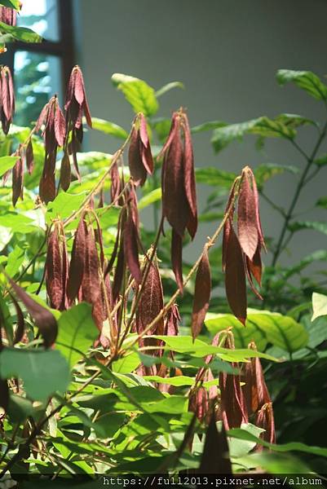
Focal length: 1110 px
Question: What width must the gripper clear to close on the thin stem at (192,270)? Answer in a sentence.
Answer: I'd estimate 0.5 cm.

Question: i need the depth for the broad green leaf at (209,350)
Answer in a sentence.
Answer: The depth is 95.5 cm.

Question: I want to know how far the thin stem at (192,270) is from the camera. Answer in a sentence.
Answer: The thin stem at (192,270) sits about 101.6 cm away.

